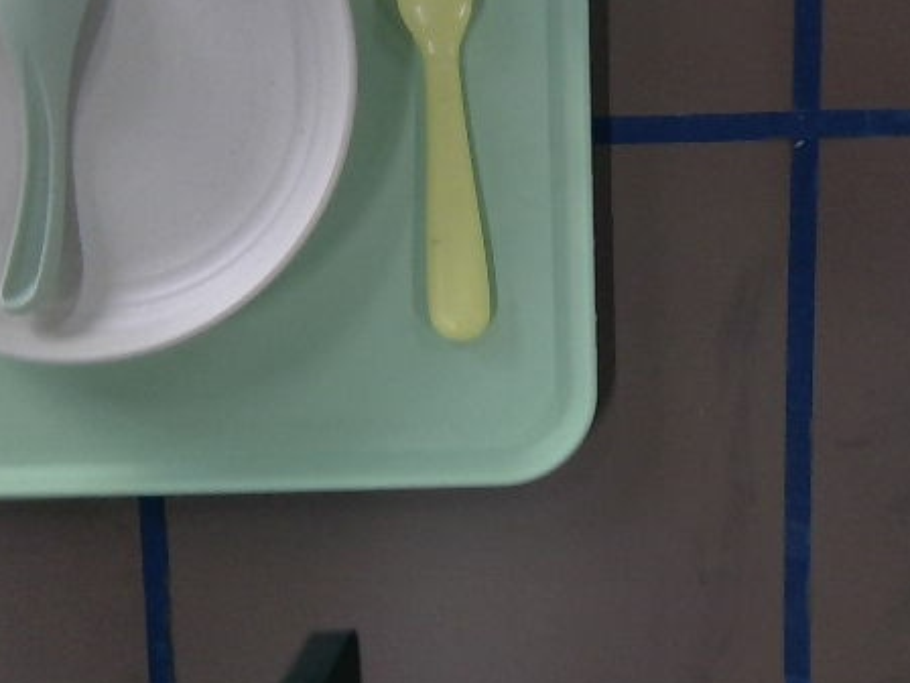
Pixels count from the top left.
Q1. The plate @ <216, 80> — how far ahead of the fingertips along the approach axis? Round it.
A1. Counting only the direction the gripper points, the plate @ <216, 80> is ahead of the jaw tips by 0.18 meters.

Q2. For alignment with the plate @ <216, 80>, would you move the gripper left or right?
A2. To grasp the plate @ <216, 80>, the jaws have to slide left.

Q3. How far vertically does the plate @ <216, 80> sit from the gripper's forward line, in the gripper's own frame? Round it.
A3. In the gripper frame, the vertical correction needed to align with the plate @ <216, 80> is 0.12 meters up.

